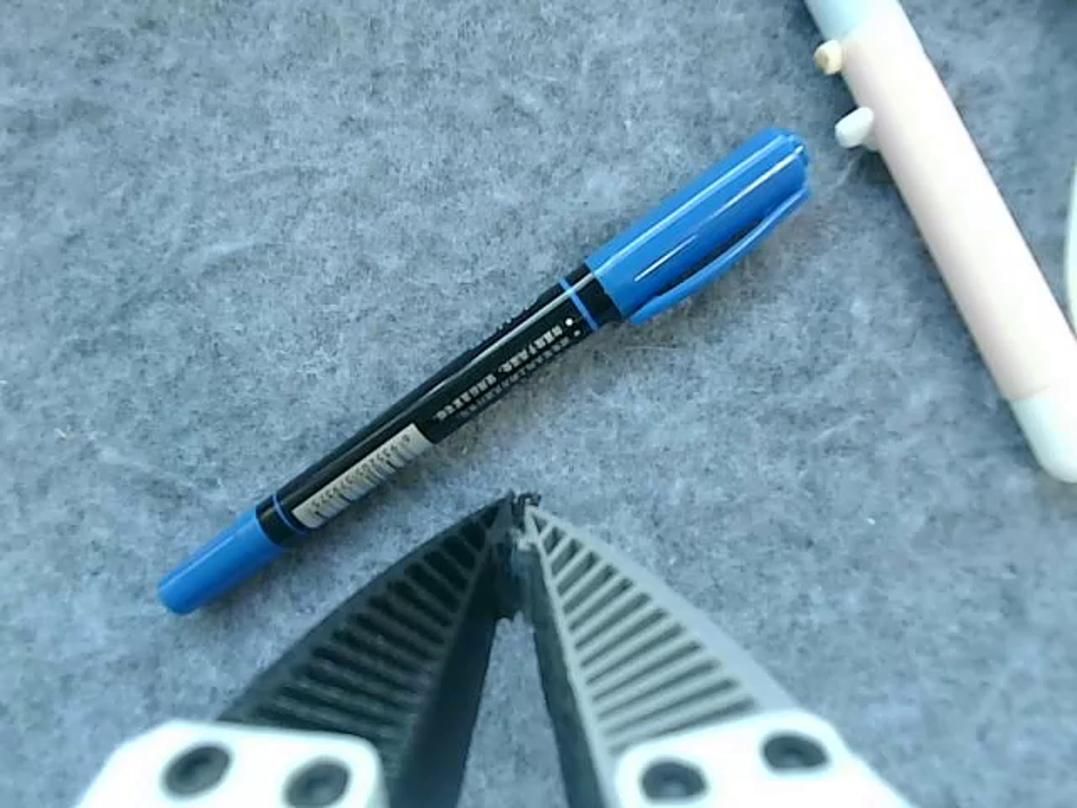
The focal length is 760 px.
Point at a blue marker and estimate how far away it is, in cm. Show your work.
Position in the image: (507, 361)
Endpoints: (176, 612), (805, 154)
Size in the image = √((805 - 176)² + (612 - 154)²) = 778 px
Physical size ≈ 13.7 cm
Depth = focal length × physical size / size in the image = 760 × 13.7 / 778 = 13.4 cm
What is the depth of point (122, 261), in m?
0.158
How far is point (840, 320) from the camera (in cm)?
13.2
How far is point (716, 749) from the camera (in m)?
0.073
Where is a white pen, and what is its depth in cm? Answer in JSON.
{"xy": [960, 202], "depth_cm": 12.6}
